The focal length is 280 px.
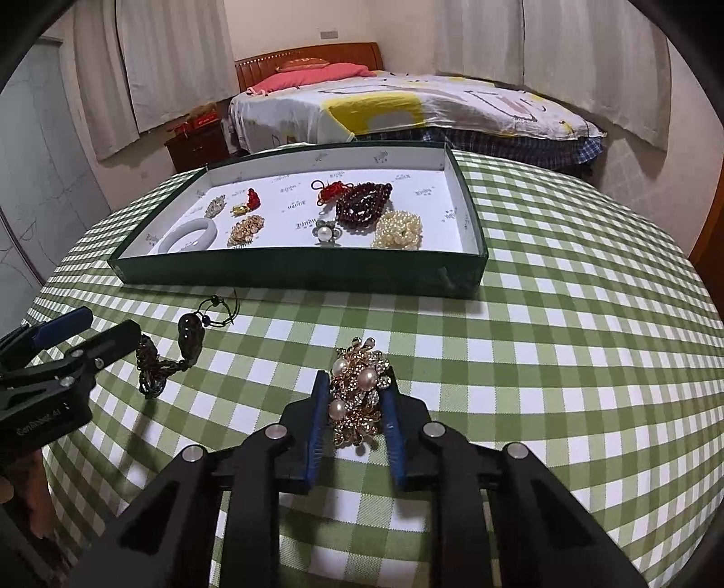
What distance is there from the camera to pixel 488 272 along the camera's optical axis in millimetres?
175

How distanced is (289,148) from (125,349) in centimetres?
29.2

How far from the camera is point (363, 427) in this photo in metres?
0.111

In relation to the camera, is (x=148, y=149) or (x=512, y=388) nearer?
(x=512, y=388)

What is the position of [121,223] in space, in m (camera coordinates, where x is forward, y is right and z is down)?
(0.358, -0.425, -0.161)

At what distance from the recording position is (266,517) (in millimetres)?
44

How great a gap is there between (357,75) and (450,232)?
2.197 meters

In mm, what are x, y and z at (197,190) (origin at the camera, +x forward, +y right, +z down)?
(316, -216, -168)

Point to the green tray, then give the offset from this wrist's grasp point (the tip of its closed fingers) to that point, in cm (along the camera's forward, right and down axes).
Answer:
(290, 272), offset (3.9, -4.0, -6.1)

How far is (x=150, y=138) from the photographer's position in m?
1.516

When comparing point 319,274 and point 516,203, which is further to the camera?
point 516,203

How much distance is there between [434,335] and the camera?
14.8 cm

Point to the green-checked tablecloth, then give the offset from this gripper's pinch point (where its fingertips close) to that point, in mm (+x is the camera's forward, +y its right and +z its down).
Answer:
(566, 385), offset (-14, 117, 4)

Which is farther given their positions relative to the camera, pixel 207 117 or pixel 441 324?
pixel 207 117

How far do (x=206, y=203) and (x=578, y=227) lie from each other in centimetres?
44.0

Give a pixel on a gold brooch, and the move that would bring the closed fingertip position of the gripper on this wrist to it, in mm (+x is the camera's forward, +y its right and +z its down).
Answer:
(358, 398), offset (-18, 1, 0)

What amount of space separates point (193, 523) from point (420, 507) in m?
0.089

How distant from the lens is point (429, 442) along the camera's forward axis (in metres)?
0.070

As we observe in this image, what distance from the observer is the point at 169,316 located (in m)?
0.181

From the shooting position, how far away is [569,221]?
21.4cm
